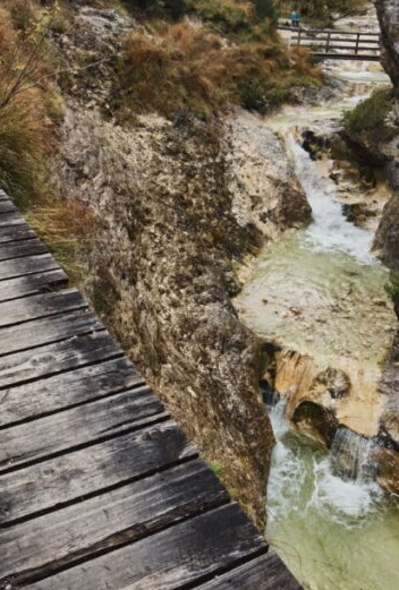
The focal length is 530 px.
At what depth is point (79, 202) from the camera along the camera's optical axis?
6.39 metres

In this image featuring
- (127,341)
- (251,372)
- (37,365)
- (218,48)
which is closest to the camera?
(37,365)

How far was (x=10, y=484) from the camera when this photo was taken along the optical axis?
7.41 ft

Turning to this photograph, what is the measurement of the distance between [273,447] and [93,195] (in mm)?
4032

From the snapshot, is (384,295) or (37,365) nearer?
(37,365)

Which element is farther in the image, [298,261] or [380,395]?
[298,261]

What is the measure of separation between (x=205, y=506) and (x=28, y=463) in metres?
0.76

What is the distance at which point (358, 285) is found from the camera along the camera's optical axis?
30.5 feet

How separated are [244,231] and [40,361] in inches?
283

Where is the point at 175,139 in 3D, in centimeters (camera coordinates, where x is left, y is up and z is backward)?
(44, 284, -934)

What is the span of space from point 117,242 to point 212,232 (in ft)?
8.61

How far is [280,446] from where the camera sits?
300 inches

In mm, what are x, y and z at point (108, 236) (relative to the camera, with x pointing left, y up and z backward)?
(1150, 754, -6523)

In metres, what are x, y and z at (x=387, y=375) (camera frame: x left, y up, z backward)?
(-2.43, -0.98, -7.74)

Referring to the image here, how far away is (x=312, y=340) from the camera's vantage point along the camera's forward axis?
324 inches

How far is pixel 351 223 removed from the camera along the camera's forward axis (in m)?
11.3

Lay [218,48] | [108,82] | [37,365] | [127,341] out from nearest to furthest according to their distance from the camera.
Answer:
[37,365]
[127,341]
[108,82]
[218,48]

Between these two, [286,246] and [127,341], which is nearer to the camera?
[127,341]

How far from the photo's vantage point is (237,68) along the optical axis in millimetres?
13327

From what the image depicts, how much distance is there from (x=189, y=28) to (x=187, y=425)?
11.2 meters

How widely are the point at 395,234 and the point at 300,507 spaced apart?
4860 mm

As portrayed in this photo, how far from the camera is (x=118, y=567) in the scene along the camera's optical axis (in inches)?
82.3

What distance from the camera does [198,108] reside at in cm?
1051
